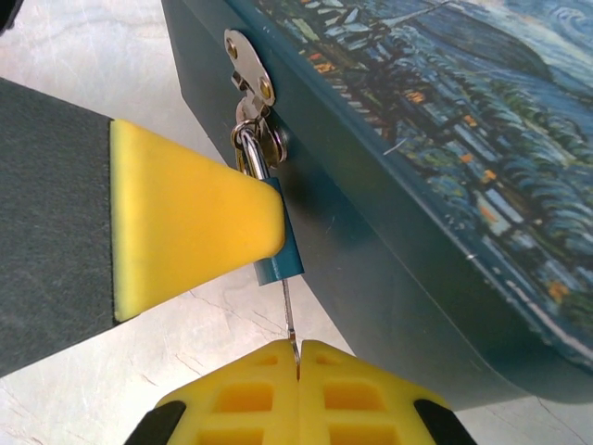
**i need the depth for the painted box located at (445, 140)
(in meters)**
0.061 m.

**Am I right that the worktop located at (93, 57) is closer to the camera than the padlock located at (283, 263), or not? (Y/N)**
N.

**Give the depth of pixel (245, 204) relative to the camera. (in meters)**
0.078 m.

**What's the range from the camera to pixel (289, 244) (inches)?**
3.6 in.

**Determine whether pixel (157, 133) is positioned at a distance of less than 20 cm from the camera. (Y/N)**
N.

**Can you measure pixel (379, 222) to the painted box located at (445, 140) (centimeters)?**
1.9 cm.

